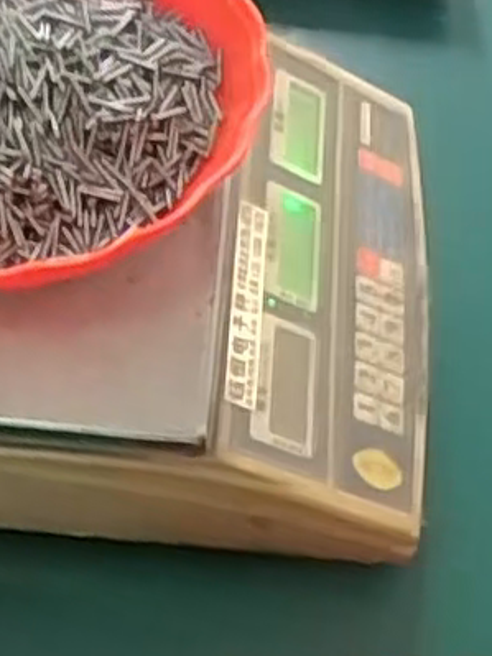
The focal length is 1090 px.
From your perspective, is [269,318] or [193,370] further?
[269,318]

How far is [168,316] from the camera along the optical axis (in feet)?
1.411

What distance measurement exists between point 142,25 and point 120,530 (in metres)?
0.213

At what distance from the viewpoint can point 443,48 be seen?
696 mm

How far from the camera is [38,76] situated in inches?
17.26

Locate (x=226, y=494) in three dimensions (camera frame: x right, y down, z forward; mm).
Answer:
(-8, 67, 434)

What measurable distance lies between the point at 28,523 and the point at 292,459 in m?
0.118

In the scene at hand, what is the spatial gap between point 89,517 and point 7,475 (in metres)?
0.044

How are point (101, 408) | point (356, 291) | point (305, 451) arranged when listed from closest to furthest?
point (101, 408), point (305, 451), point (356, 291)

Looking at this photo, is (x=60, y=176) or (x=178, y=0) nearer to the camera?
(x=60, y=176)

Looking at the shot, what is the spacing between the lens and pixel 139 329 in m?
0.427

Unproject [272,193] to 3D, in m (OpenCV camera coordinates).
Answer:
(0.012, -0.062, 0.510)

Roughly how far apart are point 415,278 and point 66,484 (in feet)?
0.657

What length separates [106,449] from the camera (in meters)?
0.411

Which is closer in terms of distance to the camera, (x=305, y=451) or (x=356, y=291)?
(x=305, y=451)

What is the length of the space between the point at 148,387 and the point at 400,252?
18.0 centimetres

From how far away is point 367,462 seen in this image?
1.517 ft

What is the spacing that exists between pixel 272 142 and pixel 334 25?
0.190 meters

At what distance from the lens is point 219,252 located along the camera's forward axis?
1.473ft

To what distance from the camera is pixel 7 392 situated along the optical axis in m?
0.409

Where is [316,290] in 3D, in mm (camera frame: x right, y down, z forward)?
(31, -17, 493)

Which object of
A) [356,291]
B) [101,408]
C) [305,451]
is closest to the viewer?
[101,408]

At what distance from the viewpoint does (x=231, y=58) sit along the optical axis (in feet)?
1.530
